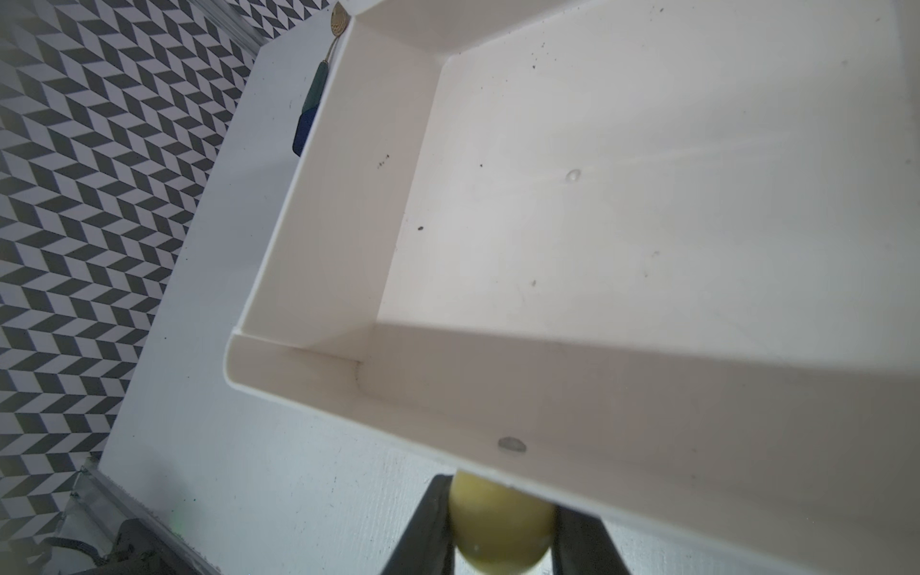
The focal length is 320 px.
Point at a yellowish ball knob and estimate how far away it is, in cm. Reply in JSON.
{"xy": [503, 523], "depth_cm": 7.7}
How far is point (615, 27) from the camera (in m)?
0.14
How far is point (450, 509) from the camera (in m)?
0.08
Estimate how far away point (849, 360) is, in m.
0.08
